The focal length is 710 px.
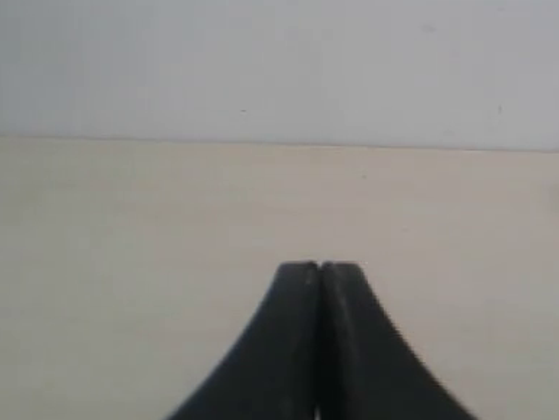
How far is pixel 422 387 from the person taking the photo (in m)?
0.081

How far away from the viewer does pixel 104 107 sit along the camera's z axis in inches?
27.10

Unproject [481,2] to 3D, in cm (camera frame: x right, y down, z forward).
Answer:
(18.6, -19.0, 63.2)

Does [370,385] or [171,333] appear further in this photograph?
[171,333]

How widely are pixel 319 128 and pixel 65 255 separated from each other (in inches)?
11.07

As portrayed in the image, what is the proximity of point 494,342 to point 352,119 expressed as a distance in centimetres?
30.1

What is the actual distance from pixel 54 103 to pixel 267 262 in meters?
0.294

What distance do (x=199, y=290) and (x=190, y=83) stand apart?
0.817ft

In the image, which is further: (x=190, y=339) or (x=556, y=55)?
(x=556, y=55)

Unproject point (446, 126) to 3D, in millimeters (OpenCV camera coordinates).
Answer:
(168, -83, 703)

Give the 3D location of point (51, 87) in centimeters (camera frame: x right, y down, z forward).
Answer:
(-21.4, -11.6, 67.7)

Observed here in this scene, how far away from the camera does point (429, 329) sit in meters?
0.468

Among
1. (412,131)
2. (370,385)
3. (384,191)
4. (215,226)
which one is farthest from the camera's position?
(412,131)

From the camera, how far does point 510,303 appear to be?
0.494m

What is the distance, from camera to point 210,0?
63.0cm

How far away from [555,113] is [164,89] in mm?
387

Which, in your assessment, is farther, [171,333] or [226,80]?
[226,80]

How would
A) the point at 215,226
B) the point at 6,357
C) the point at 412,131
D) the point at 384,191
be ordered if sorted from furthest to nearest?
the point at 412,131 → the point at 384,191 → the point at 215,226 → the point at 6,357

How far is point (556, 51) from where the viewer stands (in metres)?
0.660

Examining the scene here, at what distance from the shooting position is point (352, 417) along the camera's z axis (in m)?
0.076

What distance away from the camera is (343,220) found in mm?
585

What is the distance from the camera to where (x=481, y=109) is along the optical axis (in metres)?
0.693
